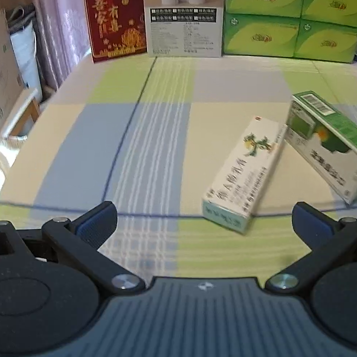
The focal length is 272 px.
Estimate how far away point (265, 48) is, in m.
0.458
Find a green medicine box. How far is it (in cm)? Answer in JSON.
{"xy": [334, 143], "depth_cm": 23.2}
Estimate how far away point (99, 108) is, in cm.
34.2
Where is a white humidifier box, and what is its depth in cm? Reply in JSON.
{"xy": [184, 5], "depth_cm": 39.9}
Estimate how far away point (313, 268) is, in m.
0.064
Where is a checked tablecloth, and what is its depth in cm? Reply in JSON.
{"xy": [145, 132], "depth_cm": 30.9}
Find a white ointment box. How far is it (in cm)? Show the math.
Location: (241, 172)
Edges: (224, 161), (268, 182)
Size in pixels = √((268 - 224)² + (182 - 161)²) = 49 px
True size ≈ 4.2 cm
Depth = focal length · true size / size in pixels = 272 · 4.2 / 49 = 23.3 cm
